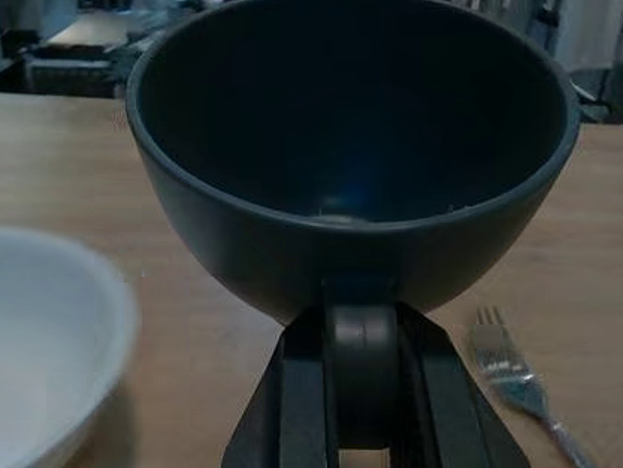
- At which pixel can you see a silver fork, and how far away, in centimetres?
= x=523, y=380, 27 cm
